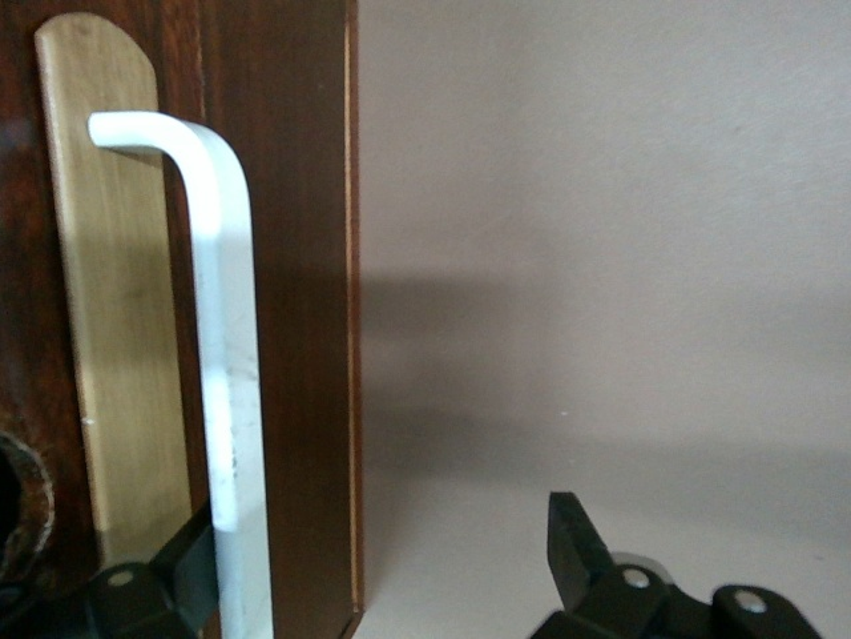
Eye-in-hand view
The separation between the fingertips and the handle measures 0.117 metres.
